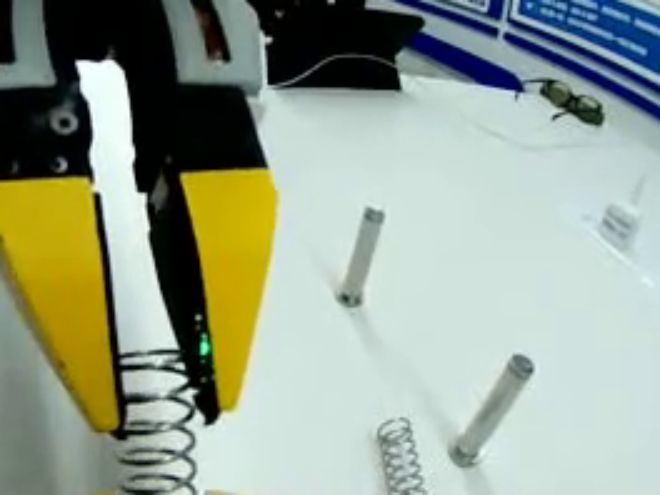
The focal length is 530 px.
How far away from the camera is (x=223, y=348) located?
0.093 m

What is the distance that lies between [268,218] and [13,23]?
0.069 m

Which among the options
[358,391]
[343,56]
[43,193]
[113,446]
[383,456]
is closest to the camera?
[43,193]

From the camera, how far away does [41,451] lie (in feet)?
0.563

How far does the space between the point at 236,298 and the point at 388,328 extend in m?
0.206

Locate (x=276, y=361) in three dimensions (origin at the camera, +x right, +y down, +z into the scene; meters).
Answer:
(-0.025, 0.055, 0.251)

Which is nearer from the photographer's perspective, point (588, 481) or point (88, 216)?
point (88, 216)

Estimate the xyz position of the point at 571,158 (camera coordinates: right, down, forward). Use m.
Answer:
(0.352, -0.120, 0.691)

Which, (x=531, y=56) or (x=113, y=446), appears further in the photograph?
(x=531, y=56)

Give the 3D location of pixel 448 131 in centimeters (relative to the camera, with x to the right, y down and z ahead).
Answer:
(15.5, -14.2, 64.7)

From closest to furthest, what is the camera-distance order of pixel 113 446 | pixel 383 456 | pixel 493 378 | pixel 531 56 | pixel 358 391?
pixel 113 446, pixel 383 456, pixel 358 391, pixel 493 378, pixel 531 56

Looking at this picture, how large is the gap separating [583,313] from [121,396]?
356mm

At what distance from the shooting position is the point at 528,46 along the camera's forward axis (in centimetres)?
262.3

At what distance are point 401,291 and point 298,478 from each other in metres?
0.154

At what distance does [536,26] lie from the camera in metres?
2.536

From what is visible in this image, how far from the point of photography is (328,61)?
687mm

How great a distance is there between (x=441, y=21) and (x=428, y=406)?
347.6cm

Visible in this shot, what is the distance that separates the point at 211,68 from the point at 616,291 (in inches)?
15.78

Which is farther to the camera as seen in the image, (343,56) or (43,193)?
(343,56)

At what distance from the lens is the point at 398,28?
0.713m

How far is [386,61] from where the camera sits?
2.435ft

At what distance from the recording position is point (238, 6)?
4.84 inches

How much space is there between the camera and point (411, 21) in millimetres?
706
